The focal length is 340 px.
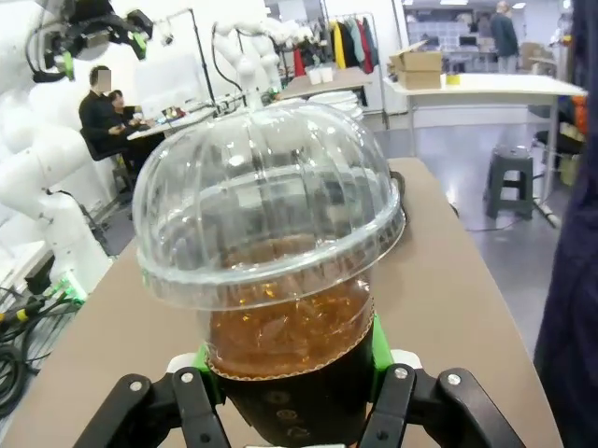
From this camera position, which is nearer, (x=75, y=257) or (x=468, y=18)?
(x=75, y=257)

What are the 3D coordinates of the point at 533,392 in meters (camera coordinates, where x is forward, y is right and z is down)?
(0.223, 0.206, 0.140)

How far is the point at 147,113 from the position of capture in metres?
2.015

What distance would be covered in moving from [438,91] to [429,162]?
1579 mm

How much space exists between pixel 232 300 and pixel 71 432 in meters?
0.357

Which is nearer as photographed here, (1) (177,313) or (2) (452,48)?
(1) (177,313)

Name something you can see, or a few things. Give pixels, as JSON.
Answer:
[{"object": "cup", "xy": [281, 309]}]

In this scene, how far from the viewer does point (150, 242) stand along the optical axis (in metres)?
0.085

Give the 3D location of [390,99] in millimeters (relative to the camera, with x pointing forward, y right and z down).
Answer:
(4181, 1206, -1796)

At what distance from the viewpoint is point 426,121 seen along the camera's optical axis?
394.6 centimetres

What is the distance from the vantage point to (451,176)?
99.67 inches

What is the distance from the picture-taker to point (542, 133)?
6.337ft

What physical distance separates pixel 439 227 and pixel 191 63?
2.355 m

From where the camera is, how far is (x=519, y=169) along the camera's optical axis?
176.0 centimetres

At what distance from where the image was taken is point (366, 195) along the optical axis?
8.9 centimetres

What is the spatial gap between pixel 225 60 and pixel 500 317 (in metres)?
2.214

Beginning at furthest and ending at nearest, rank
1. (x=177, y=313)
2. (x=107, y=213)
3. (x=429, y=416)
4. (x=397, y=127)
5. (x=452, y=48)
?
1. (x=452, y=48)
2. (x=397, y=127)
3. (x=107, y=213)
4. (x=177, y=313)
5. (x=429, y=416)

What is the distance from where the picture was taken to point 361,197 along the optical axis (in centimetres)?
8.8
